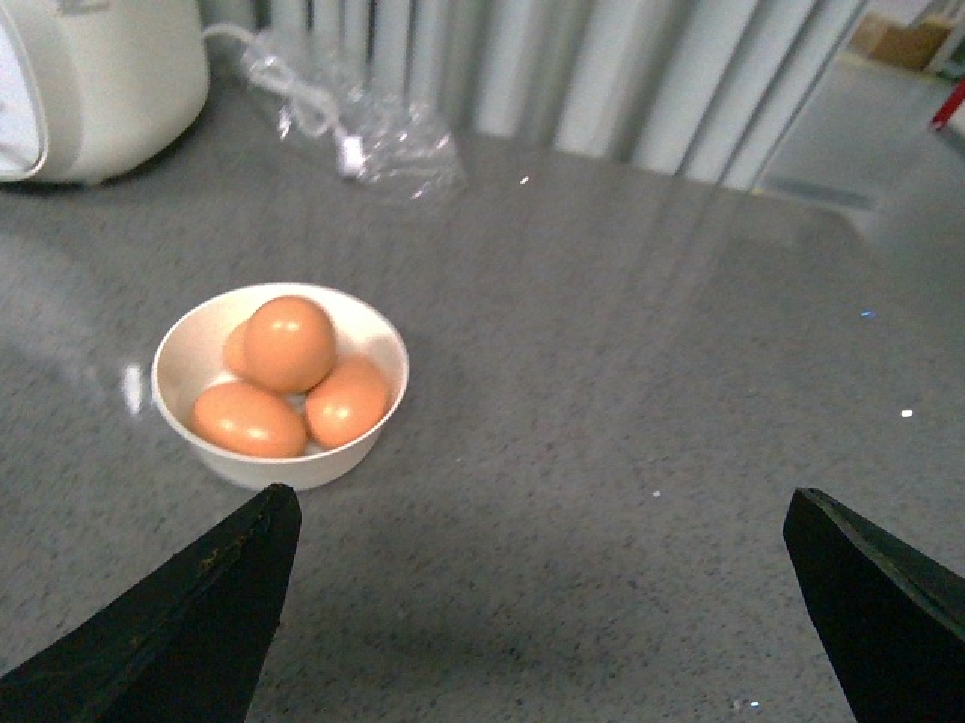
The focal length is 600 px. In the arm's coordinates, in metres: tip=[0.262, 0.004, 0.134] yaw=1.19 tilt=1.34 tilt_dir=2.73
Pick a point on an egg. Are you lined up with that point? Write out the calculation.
Egg: pixel (288, 342)
Spot straight below the gripper: below the picture
Gap right in the picture ≈ -0.080 m
Gap up in the picture ≈ 0.148 m
Picture right, in the arm's axes = (cos(yaw), sin(yaw)) = (cos(1.19), sin(1.19)) = (0.372, 0.928)
Picture up, in the arm's axes = (-sin(yaw), cos(yaw)) = (-0.928, 0.372)
Move = gap right × picture right + gap up × picture up = -0.080 × (0.372, 0.928) + 0.148 × (-0.928, 0.372) = (-0.167, -0.019) m
Goal = tip + move = (0.262, 0.004) + (-0.167, -0.019) = (0.095, -0.015) m
Distance to move = √((-0.167)² + (-0.019)²) = 0.168 m
Lined up (within 0.02 m)? 0.168 ≥ 0.02, so no
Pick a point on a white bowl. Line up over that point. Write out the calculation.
White bowl: pixel (180, 345)
Spot straight below the gripper: below the picture
Gap right in the picture ≈ -0.136 m
Gap up in the picture ≈ 0.163 m
Picture right, in the arm's axes = (cos(yaw), sin(yaw)) = (cos(1.19), sin(1.19)) = (0.372, 0.928)
Picture up, in the arm's axes = (-sin(yaw), cos(yaw)) = (-0.928, 0.372)
Move = gap right × picture right + gap up × picture up = -0.136 × (0.372, 0.928) + 0.163 × (-0.928, 0.372) = (-0.202, -0.066) m
Goal = tip + move = (0.262, 0.004) + (-0.202, -0.066) = (0.060, -0.062) m
Distance to move = √((-0.202)² + (-0.066)²) = 0.213 m
Already lined up (within 0.02 m)? 0.213 ≥ 0.02, so no
